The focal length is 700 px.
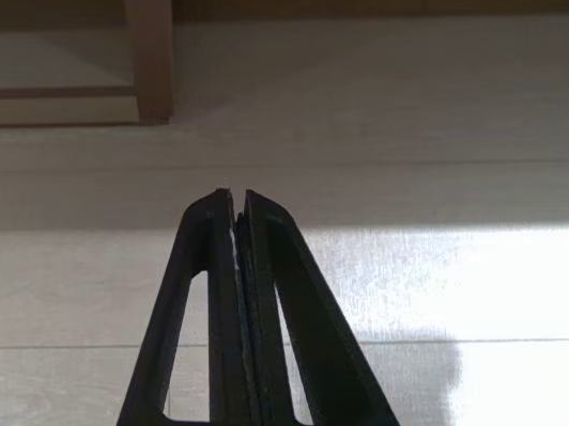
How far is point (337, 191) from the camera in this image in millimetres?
765

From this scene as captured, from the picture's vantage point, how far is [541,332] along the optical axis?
0.730 m

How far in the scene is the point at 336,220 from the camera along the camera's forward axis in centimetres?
75.2

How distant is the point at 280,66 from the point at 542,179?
1.017 feet

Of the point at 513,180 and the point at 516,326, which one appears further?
the point at 513,180

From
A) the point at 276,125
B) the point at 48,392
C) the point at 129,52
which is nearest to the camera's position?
the point at 48,392

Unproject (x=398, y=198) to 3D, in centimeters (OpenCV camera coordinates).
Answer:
(11.8, -1.6, 77.1)

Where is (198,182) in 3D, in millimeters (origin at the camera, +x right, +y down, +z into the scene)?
(-93, -34, 738)

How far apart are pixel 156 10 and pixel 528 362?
1.600 feet

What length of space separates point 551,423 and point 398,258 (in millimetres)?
209

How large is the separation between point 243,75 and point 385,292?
293 mm

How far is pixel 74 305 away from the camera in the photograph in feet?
2.232

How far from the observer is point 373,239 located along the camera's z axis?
2.455ft

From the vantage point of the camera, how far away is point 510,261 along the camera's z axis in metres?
0.756

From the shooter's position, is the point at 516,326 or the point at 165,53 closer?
the point at 165,53

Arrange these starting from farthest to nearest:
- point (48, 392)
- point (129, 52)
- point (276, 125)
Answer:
1. point (276, 125)
2. point (129, 52)
3. point (48, 392)

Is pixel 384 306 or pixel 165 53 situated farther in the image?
pixel 384 306

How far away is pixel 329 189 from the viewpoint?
765 mm

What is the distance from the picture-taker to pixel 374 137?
79.6cm

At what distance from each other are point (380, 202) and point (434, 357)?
0.559 ft

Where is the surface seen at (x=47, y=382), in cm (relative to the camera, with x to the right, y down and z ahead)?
(-23.0, 16.5, 64.7)

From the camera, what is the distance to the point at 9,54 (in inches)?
27.58

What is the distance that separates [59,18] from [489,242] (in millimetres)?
511
